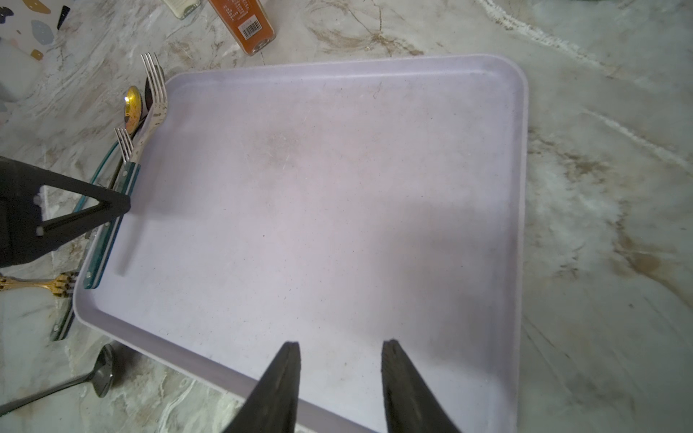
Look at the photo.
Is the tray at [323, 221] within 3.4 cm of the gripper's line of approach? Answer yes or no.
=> yes
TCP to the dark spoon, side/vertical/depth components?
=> 20.8 cm to the left, 12.0 cm down, 6.4 cm forward
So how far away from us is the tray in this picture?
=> about 19.9 cm
